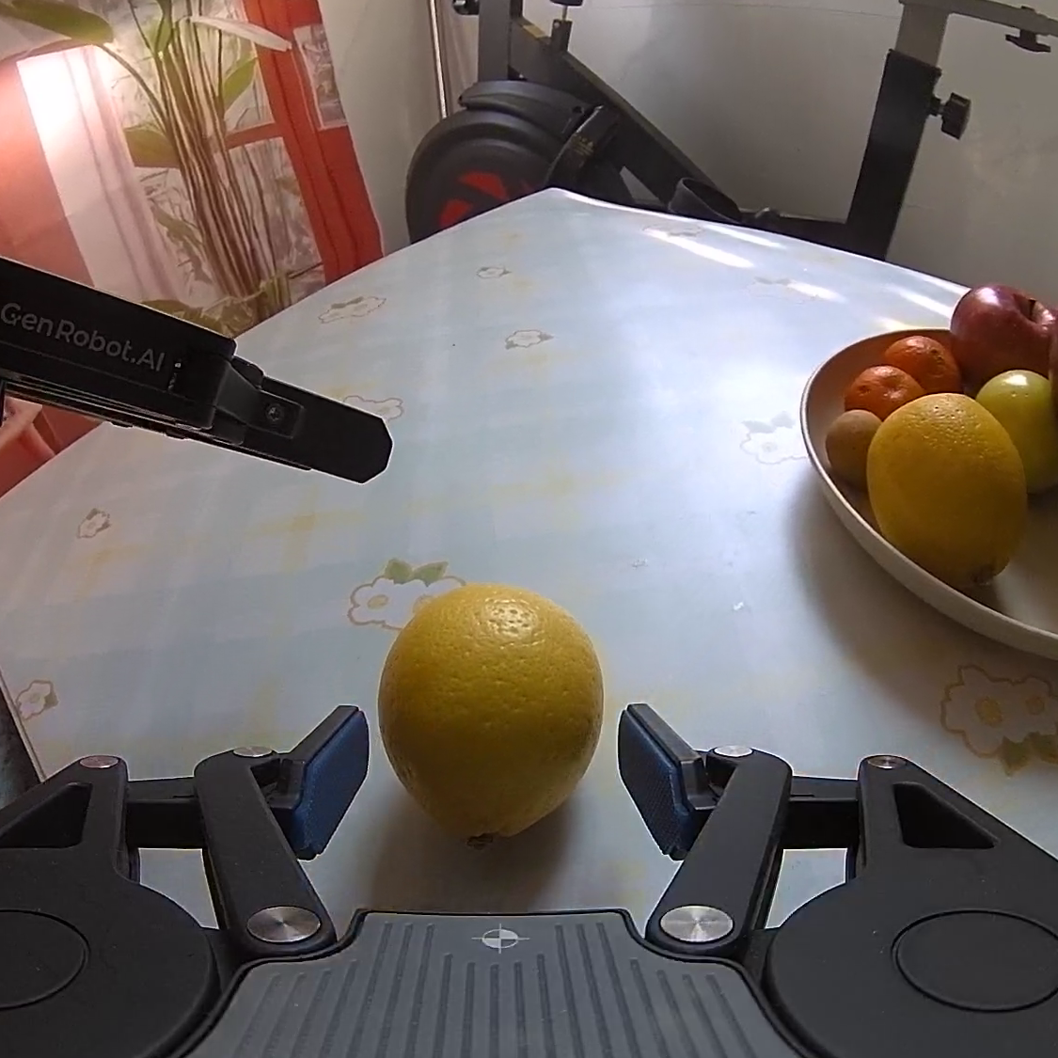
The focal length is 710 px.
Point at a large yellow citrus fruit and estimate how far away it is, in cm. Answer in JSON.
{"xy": [491, 710], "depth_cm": 12.8}
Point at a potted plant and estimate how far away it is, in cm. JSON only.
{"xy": [195, 84], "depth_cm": 60.7}
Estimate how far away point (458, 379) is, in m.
0.359
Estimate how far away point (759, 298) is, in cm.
38.3
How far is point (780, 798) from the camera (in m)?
0.081
